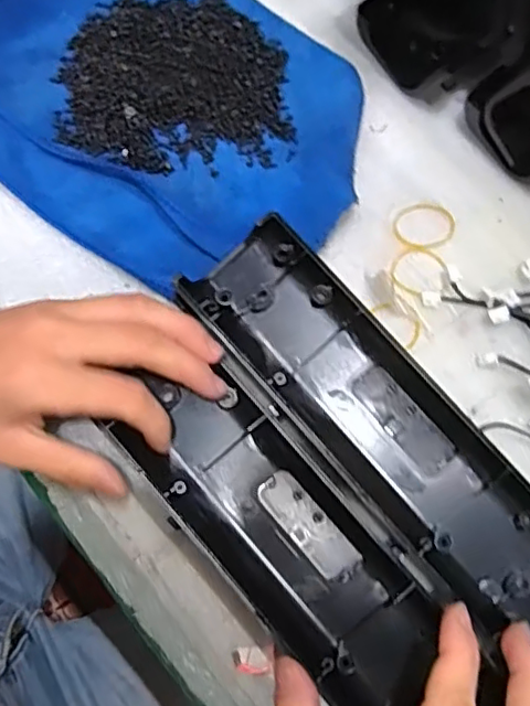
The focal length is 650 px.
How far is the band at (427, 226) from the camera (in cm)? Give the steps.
Endpoints: (391, 226), (456, 226)
Actual size ≈ 3.6 cm
Apparent size = 456 - 391 = 65 px
Depth = focal length · actual size / apparent size = 650 · 3.6 / 65 = 36.0 cm
